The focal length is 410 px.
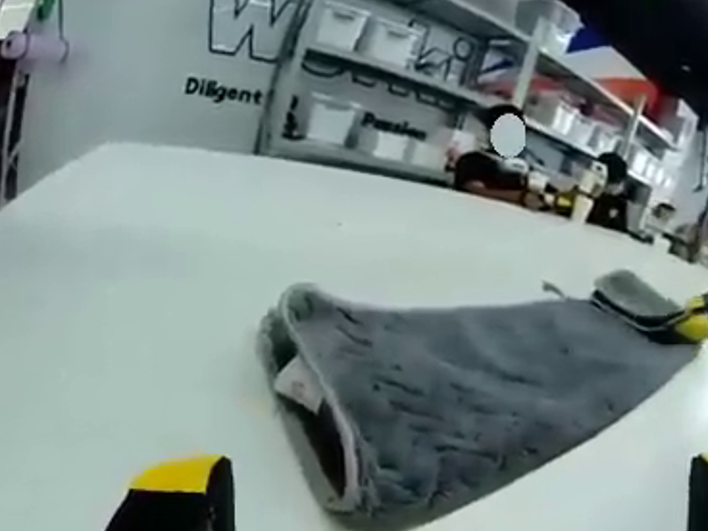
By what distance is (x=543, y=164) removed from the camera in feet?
11.707

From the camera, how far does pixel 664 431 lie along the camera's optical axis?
0.225 meters

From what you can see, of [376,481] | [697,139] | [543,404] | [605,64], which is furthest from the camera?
[697,139]

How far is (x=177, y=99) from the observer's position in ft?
7.617

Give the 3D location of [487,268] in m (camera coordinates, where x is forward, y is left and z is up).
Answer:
(0.541, -0.183, -0.003)

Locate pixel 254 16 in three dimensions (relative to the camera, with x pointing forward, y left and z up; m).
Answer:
(2.272, 0.749, 1.599)

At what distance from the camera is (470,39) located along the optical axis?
2.861 metres

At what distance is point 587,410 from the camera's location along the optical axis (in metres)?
0.234

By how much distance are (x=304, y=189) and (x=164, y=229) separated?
1.257 feet

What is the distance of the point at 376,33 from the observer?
80.23 inches

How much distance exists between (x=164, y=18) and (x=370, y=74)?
1.532m

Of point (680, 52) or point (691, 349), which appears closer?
point (691, 349)

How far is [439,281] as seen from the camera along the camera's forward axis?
44.5 centimetres

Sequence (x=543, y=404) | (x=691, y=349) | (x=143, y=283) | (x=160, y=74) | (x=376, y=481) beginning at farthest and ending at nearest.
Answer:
1. (x=160, y=74)
2. (x=691, y=349)
3. (x=143, y=283)
4. (x=543, y=404)
5. (x=376, y=481)

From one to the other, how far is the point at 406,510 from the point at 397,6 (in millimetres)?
3089

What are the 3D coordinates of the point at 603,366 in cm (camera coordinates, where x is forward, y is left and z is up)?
(29.9, -21.3, -8.9)

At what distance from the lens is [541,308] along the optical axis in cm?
40.1

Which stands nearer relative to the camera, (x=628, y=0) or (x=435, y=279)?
(x=435, y=279)

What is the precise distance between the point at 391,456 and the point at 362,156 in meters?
2.264

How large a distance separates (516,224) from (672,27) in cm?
355.0

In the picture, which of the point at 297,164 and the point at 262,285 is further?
the point at 297,164

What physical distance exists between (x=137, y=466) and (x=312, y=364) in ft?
0.327

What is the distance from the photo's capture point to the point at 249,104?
2.528 meters
